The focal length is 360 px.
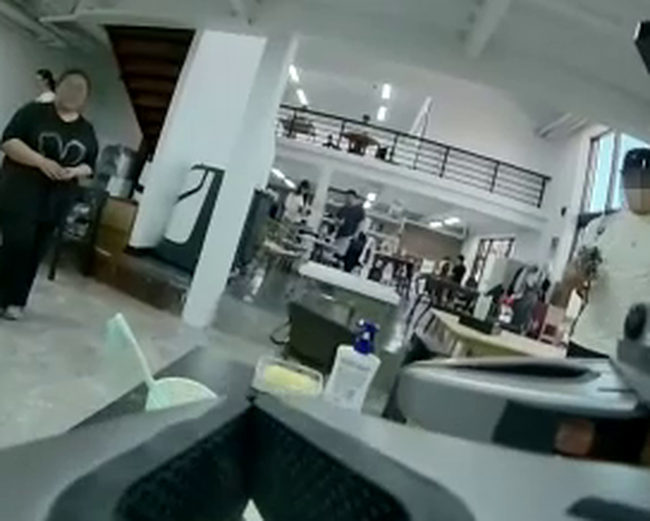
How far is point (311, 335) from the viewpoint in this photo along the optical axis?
174.1cm

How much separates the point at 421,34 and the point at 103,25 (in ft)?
9.942

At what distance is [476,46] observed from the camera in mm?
2184

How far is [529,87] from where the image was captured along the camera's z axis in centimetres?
232.2

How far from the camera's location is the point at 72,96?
1.412 meters

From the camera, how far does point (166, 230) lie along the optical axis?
293.0 cm

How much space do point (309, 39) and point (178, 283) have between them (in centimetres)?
212.1

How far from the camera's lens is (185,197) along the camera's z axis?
2.886m

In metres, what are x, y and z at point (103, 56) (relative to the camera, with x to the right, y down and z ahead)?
(-2.488, -2.379, 3.263)

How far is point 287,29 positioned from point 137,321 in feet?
7.884

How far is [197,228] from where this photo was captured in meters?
2.875

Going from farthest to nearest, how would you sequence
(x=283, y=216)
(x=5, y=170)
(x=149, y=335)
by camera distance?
(x=283, y=216)
(x=149, y=335)
(x=5, y=170)

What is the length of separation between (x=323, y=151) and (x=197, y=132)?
1345 mm

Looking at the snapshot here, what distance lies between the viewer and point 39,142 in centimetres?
137.1

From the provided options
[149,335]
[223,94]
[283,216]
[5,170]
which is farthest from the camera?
[283,216]

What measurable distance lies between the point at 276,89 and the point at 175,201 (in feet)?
4.249

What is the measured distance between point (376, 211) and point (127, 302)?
8.698 feet

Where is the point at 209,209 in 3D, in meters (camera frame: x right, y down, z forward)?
(-0.955, -0.425, 2.863)

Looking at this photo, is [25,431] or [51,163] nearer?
[25,431]

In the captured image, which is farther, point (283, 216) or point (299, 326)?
point (283, 216)

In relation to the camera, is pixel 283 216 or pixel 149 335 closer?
pixel 149 335

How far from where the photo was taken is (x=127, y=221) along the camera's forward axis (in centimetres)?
266.6

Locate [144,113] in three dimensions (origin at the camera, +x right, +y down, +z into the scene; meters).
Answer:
(-1.912, -1.593, 3.363)
